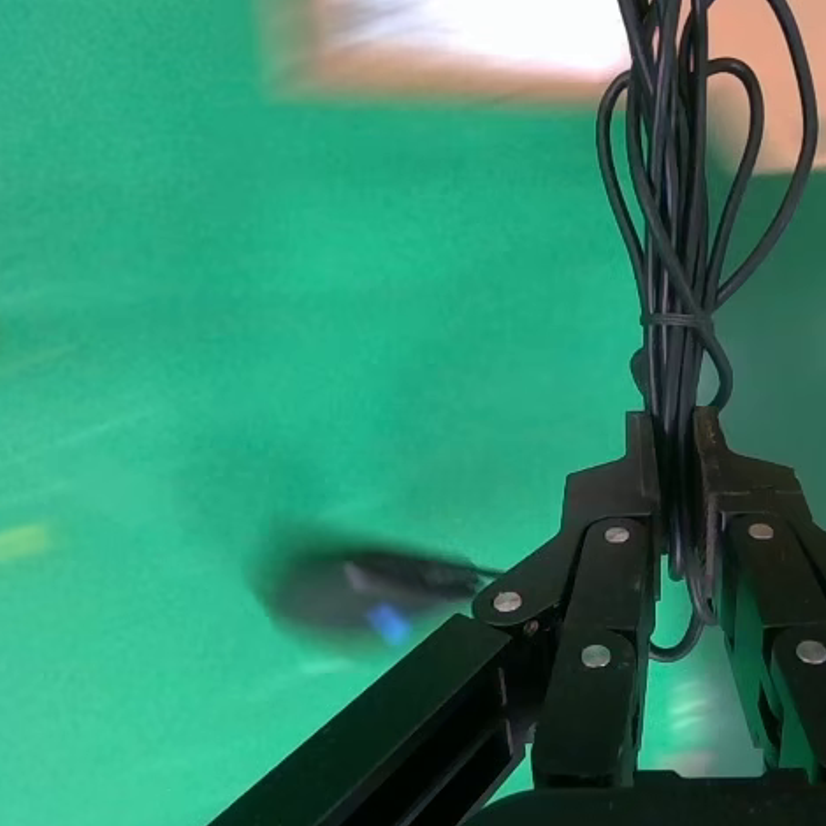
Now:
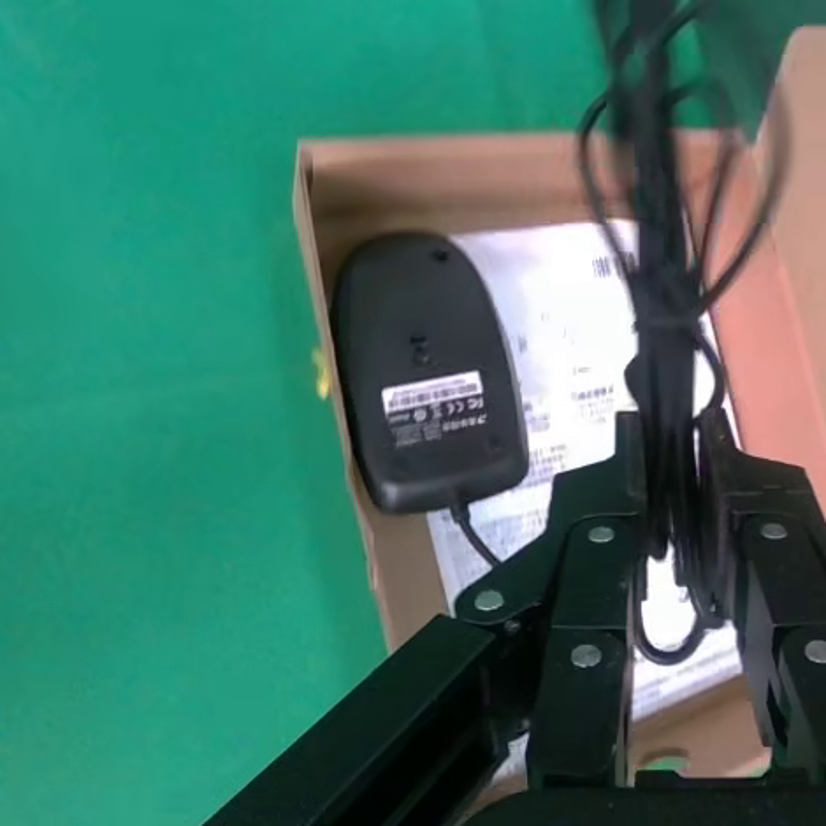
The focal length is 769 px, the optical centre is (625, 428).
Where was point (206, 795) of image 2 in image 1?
out of view
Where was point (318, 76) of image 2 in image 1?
out of view
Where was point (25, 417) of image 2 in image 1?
out of view
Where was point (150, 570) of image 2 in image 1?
out of view
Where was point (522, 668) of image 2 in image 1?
on the gripper
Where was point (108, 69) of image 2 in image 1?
out of view
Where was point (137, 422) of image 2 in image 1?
out of view
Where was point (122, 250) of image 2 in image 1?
out of view
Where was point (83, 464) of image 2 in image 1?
out of view
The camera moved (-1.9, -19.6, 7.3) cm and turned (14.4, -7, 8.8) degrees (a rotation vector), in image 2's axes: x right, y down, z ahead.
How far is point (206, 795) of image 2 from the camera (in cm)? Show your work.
Match in image 1: out of view, so can't triangulate
Depth ~ 25.2 cm
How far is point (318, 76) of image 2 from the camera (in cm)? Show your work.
Match in image 1: out of view, so can't triangulate
Depth ~ 30.4 cm
